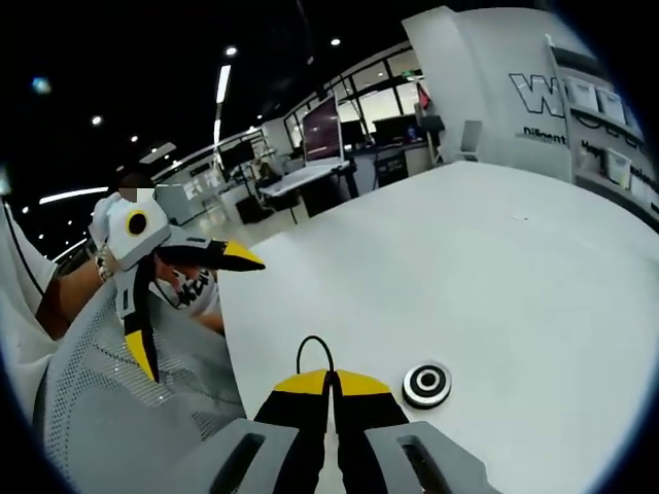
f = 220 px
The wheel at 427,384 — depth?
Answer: 14.5 cm.
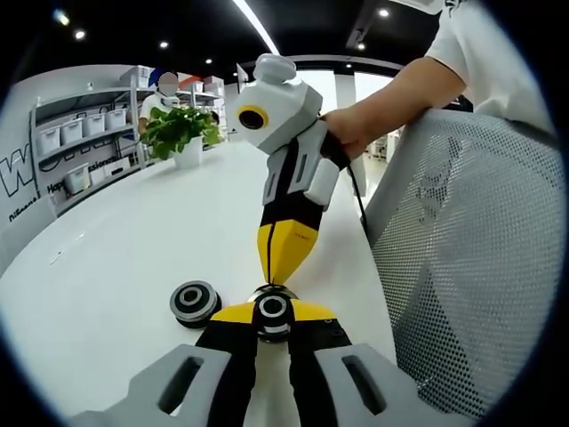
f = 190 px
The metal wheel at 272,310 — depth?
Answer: 12.4 cm.
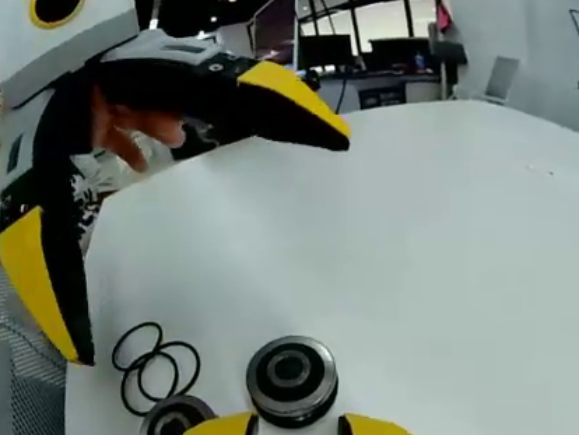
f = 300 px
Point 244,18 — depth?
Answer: 424.9 cm.
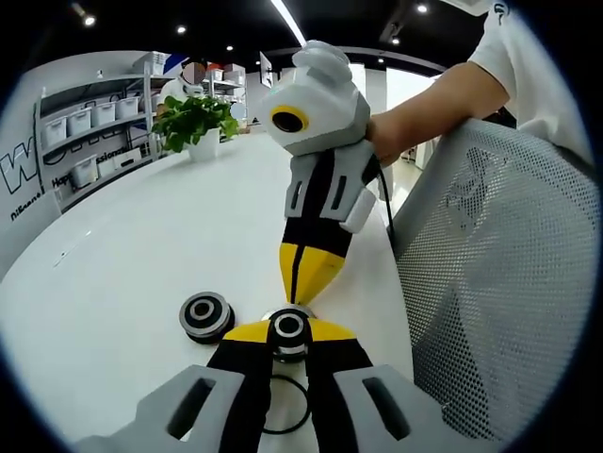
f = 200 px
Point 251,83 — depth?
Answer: 453.4 cm.
